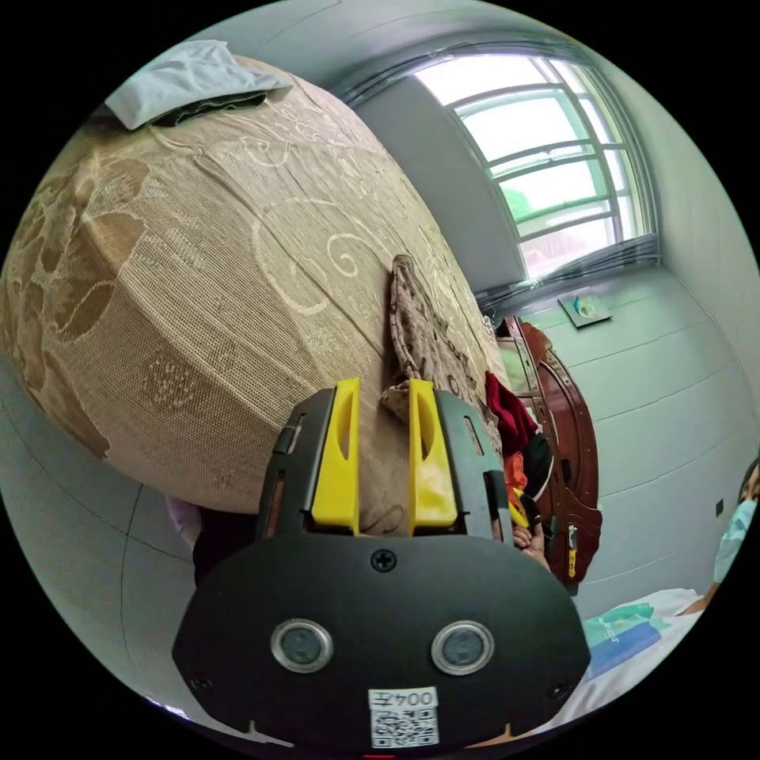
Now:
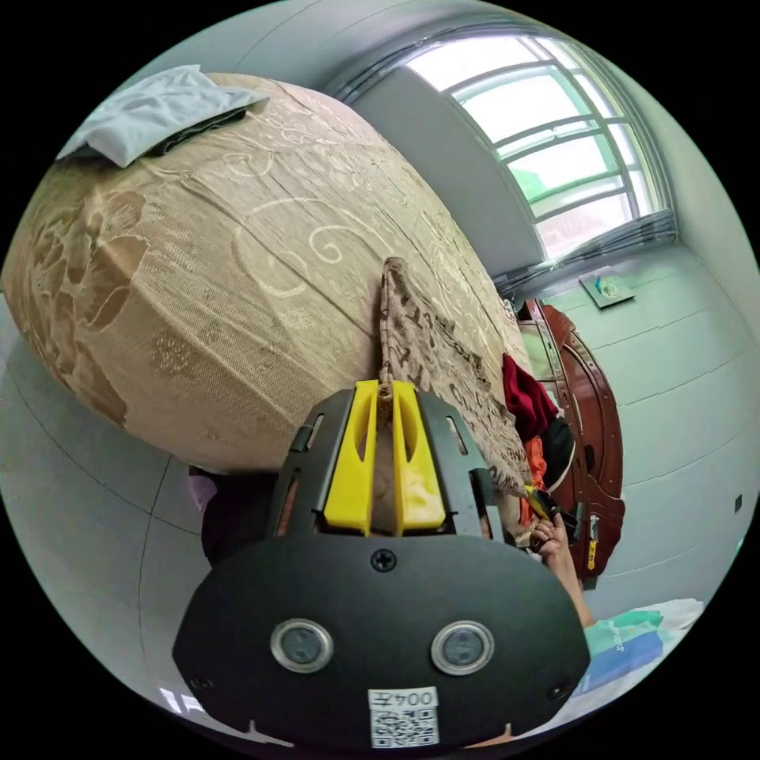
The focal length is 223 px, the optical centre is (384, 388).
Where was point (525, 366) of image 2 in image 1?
[504, 382]
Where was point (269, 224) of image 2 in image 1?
[288, 224]
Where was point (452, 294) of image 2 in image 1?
[445, 312]
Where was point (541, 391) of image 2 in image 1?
[521, 407]
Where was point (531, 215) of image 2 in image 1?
[516, 234]
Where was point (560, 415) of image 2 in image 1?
[539, 430]
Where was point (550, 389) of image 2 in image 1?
[528, 404]
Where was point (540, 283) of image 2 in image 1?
[519, 300]
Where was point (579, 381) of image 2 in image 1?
[553, 397]
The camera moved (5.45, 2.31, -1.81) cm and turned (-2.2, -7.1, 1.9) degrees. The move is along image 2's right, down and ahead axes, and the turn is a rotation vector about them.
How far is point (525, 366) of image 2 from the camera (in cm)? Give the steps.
Same point in image 1: (504, 382)
Lens distortion: too large to triangulate
Estimated depth: about 148.9 cm
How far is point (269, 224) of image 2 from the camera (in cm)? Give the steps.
Same point in image 1: (288, 224)
Lens distortion: too large to triangulate
Estimated depth: about 20.2 cm
